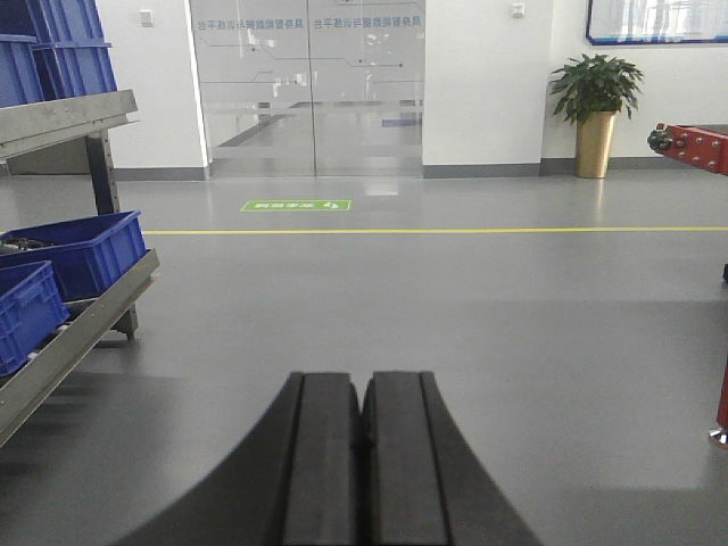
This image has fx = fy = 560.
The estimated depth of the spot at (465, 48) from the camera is 4.18 m.
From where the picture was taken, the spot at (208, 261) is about 2.81 m away.
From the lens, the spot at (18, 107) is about 1.21 m away.
